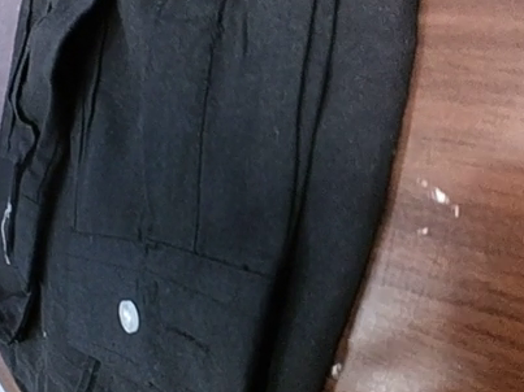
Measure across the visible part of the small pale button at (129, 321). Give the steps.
Real span ≈ 1.2 cm
Endpoints: (126, 300), (132, 334)
Span in the image = sqrt((132 - 126)^2 + (334 - 300)^2) = 35 px
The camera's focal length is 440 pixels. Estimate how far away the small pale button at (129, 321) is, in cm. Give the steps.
Depth = focal length * real span / span in the image = 440 * 1.2 / 35 = 15.1 cm
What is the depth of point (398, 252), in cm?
9.3
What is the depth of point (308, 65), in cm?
10.2
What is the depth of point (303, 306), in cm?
10.5
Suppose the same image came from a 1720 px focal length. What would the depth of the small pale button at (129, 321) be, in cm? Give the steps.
Depth = focal length * real span / span in the image = 1720 * 1.2 / 35 = 59.0 cm
